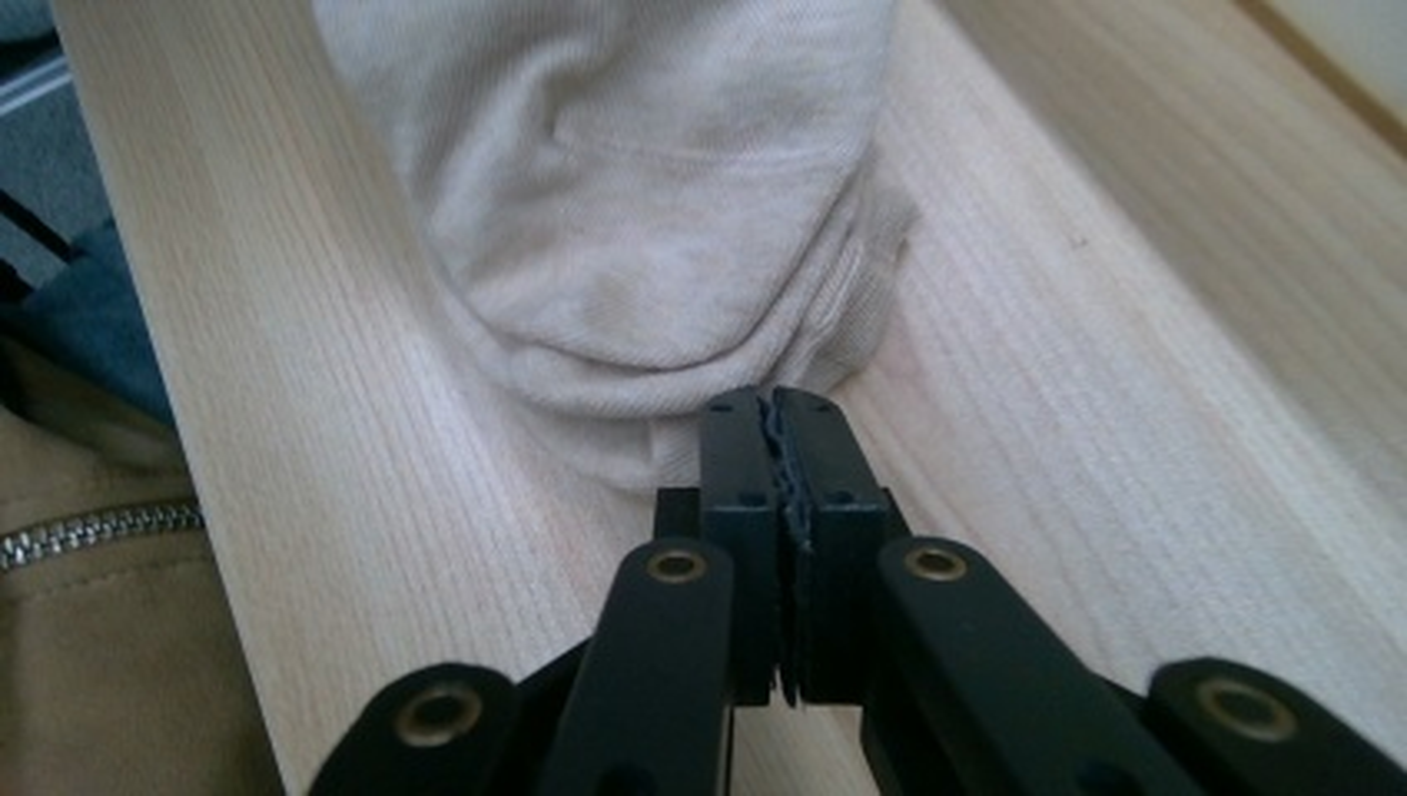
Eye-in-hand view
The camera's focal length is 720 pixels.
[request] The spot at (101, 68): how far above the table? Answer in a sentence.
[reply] Its height is 0.0 inches.
